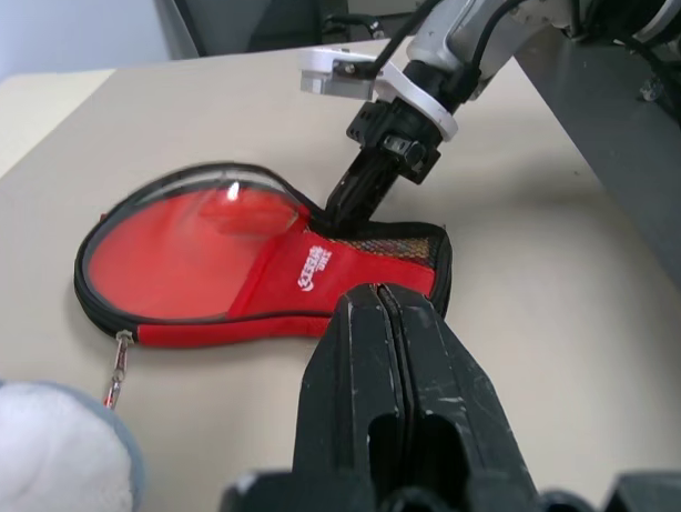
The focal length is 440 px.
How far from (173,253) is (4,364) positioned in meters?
0.127

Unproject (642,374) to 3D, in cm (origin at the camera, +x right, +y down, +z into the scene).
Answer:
(16.2, 6.4, 22.7)

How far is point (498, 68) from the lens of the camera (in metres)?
0.287

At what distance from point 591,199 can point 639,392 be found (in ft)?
0.538

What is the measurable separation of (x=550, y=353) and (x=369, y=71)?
19.9cm

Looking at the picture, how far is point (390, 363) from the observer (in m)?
0.066

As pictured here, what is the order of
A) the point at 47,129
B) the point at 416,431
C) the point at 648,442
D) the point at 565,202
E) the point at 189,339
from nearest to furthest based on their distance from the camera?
the point at 416,431
the point at 648,442
the point at 189,339
the point at 565,202
the point at 47,129

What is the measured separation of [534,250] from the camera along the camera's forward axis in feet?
0.979

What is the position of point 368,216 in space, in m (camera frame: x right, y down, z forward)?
(0.020, -0.029, 0.312)

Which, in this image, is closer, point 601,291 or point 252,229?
point 601,291

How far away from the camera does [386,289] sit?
87 mm

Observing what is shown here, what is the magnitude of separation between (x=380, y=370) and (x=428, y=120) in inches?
9.48

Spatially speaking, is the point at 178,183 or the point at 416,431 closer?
the point at 416,431

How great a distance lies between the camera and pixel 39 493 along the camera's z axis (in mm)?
166

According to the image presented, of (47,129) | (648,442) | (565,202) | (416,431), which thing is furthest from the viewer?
(47,129)

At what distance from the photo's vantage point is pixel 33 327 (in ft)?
0.965

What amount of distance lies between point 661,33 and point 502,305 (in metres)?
0.194

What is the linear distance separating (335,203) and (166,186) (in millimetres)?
175

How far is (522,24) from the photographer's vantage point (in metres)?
0.271

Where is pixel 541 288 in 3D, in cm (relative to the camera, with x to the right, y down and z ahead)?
(12.8, 2.1, 27.5)

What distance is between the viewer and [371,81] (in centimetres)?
27.3

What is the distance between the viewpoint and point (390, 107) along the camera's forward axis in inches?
10.96

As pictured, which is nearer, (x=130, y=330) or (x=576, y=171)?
(x=130, y=330)
